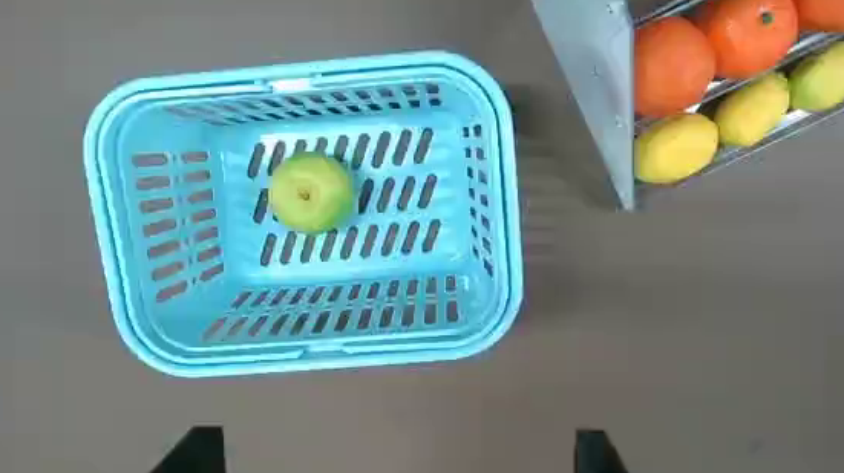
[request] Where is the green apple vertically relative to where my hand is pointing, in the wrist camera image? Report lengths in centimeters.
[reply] 4.8 centimetres up
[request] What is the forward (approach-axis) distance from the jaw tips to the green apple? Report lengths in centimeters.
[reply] 40.6 centimetres
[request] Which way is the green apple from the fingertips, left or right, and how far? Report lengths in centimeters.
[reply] 11.2 centimetres left
